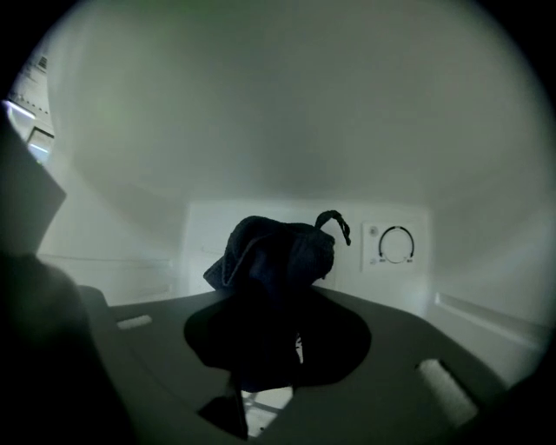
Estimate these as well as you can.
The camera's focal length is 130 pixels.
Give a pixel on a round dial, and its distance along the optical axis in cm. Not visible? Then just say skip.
(395, 246), 11 cm
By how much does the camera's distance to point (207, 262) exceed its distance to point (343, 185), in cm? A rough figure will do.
6
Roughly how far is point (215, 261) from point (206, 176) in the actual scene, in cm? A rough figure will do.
11
